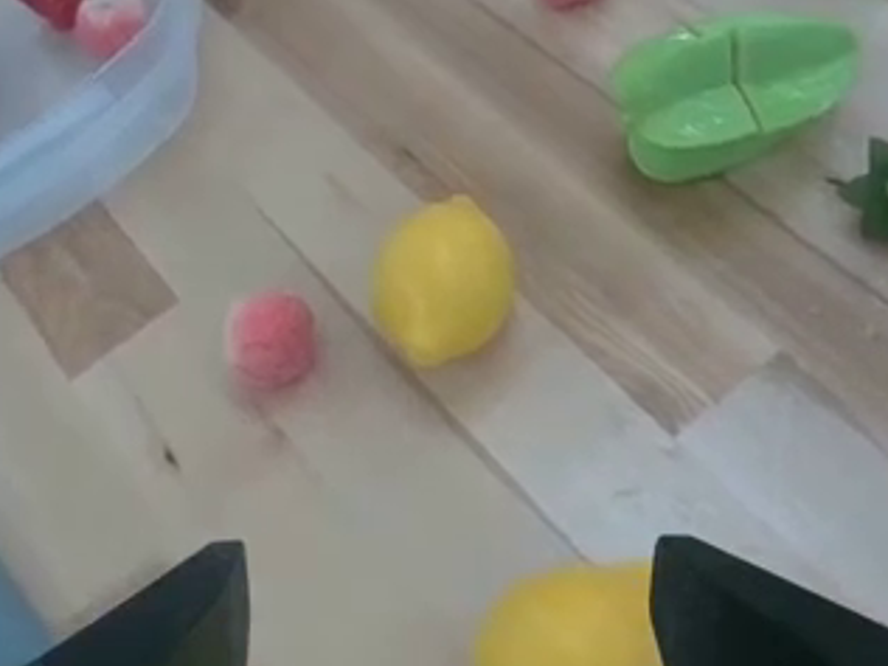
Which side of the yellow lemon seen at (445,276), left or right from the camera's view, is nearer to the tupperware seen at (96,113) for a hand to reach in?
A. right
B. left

B. left

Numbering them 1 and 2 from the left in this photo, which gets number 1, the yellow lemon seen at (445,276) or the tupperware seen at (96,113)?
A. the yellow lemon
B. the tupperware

B. the tupperware

